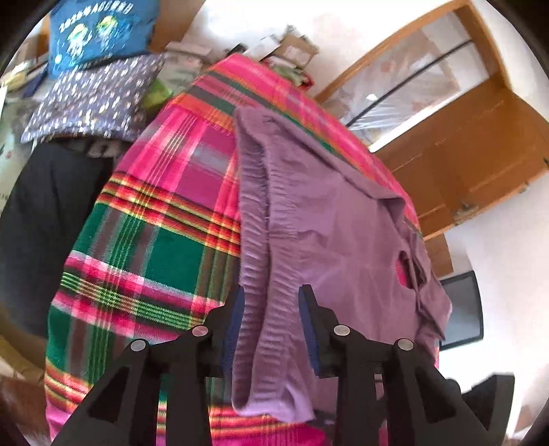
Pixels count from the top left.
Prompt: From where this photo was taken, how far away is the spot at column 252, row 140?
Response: 20.4 centimeters

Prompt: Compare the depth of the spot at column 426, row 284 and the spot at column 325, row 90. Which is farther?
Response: the spot at column 325, row 90

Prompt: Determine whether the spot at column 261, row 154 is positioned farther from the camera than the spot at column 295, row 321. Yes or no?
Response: yes

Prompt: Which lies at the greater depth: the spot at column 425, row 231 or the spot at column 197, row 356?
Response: the spot at column 425, row 231

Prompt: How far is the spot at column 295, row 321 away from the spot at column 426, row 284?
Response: 37.0 centimeters

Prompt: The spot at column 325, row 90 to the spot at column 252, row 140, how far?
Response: 124.4 centimeters

